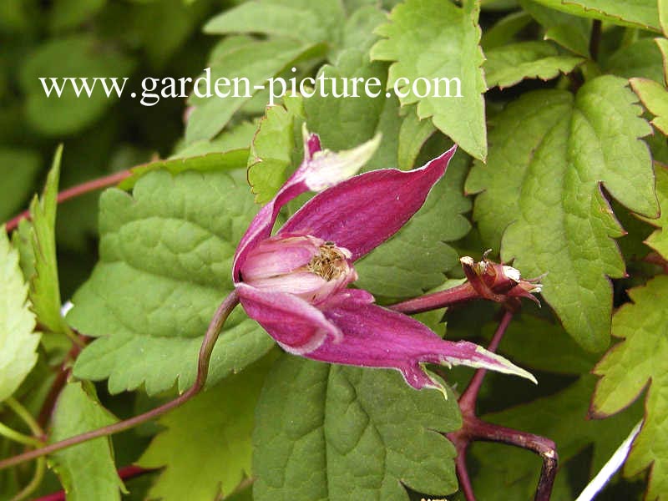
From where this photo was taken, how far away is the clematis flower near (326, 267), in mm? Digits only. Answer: 219
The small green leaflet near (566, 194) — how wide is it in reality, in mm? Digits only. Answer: 37
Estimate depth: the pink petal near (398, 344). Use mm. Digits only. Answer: 215
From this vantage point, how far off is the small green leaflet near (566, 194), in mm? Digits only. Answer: 238
